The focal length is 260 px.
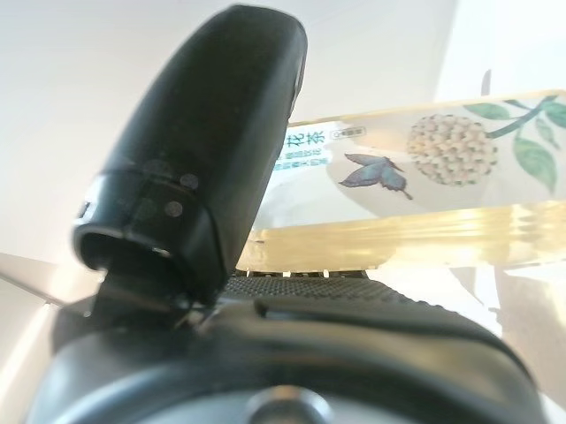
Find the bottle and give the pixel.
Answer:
(424,168)

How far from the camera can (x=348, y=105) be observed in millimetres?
215

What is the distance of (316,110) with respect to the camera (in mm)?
221

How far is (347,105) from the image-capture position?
0.21 meters
